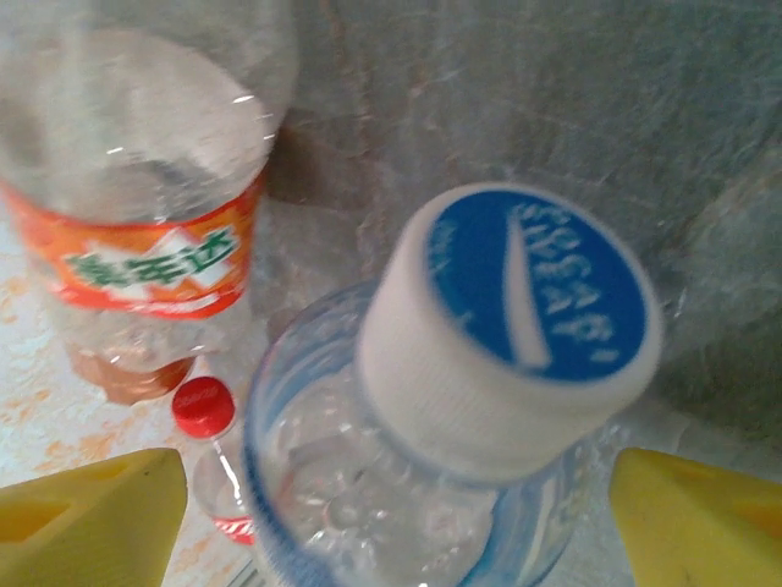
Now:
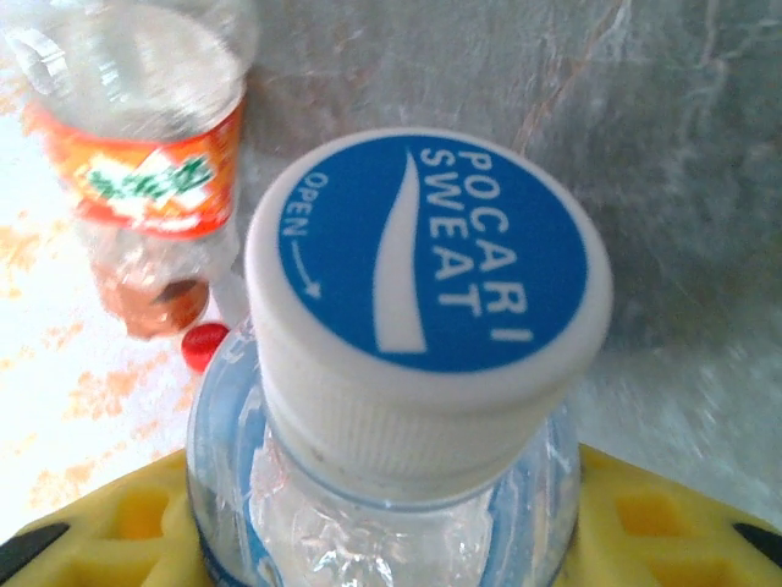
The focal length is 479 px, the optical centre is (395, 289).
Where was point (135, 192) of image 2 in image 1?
[141, 276]
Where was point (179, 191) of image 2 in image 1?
[197, 270]
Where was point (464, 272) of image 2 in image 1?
moved
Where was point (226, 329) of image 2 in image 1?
[224, 384]
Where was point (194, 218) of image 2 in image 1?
[212, 295]
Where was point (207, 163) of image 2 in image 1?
[231, 234]
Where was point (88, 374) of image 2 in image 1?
[57, 444]
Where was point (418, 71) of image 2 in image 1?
[546, 126]
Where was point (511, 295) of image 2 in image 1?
moved
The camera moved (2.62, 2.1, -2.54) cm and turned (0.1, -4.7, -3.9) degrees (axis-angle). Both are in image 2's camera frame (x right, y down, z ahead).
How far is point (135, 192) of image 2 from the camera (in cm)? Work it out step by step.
In image 1: (141, 276)
Lens distortion: small
Without the rotation = (141, 276) rotated by (-0.1, 4.7, 3.9) degrees = (191, 262)
Shift in y = 262 − 192 = 70 px
Pixels from centre = 262 − 289 = -27 px
Depth = (focal length × move down − pixels from centre × move ahead) / shift = (479 × 2.1 − (-27) × (-2.54)) / 70 = (1005.9 − 68.58) / 70 = 937.32 / 70 = 13.4 cm
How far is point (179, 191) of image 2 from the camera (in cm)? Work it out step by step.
In image 1: (197, 270)
Lens distortion: small
Without the rotation = (197, 270) rotated by (-0.1, 4.7, 3.9) degrees = (243, 260)
Shift in y = 260 − 191 = 69 px
Pixels from centre = 260 − 289 = -29 px
Depth = (focal length × move down − pixels from centre × move ahead) / shift = (479 × 2.1 − (-29) × (-2.54)) / 69 = (1005.9 − 73.66) / 69 = 932.24 / 69 = 13.5 cm
